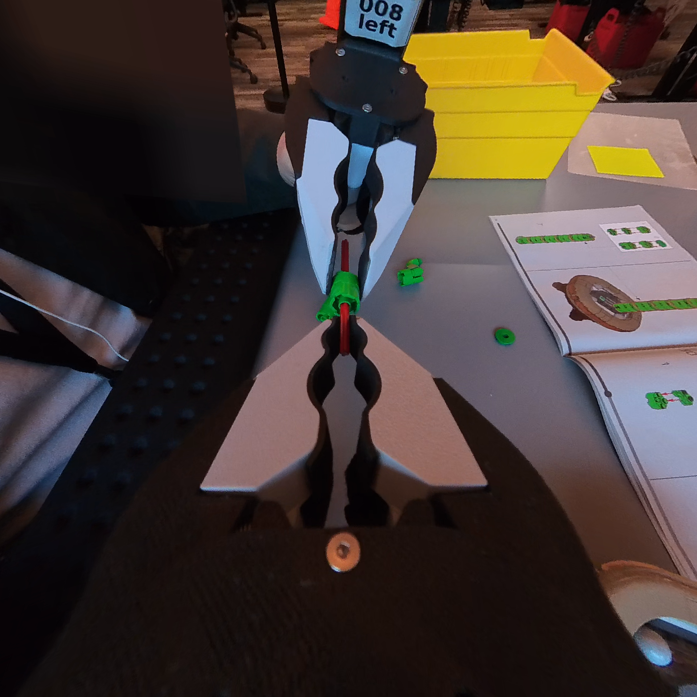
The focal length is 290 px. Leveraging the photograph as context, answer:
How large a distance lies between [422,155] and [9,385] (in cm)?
27.9

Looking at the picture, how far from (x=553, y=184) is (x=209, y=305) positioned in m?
0.442

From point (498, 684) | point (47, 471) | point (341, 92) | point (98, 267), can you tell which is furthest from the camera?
point (98, 267)

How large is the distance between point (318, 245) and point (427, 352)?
0.136 meters

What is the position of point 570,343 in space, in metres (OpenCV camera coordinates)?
(0.183, -0.004, 0.241)

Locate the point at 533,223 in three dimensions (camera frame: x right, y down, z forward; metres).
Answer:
(0.213, -0.143, 0.336)

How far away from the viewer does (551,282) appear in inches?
11.17

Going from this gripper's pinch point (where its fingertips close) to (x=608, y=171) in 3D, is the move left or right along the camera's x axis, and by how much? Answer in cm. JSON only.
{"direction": "right", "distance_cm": 34.9}

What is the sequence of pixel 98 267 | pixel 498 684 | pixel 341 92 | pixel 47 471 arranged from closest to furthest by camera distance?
pixel 498 684 < pixel 341 92 < pixel 47 471 < pixel 98 267

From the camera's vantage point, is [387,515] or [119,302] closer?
[387,515]

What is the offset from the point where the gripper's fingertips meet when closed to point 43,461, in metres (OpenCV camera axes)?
(-0.201, 0.088, 0.041)

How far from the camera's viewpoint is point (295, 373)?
0.098 m

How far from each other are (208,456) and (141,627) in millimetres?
32

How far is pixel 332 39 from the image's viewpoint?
10.741 feet

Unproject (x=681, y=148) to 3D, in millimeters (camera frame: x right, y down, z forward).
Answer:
(472, -283, 414)

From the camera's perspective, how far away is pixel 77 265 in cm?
20.9

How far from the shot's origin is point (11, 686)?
0.134 metres

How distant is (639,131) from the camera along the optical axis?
1.463 ft

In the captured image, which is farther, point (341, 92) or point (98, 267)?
point (98, 267)

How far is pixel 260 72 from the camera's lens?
112.60 inches

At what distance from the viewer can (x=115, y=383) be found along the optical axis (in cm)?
22.0

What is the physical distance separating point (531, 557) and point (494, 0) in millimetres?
1943

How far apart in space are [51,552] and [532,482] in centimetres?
24.2

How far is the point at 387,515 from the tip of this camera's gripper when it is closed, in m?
0.124

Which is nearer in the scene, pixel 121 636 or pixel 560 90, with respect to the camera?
pixel 121 636

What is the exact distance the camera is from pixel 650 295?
0.877ft

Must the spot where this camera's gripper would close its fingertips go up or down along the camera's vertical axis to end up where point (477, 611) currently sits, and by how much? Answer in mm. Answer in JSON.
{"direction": "down", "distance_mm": 52}
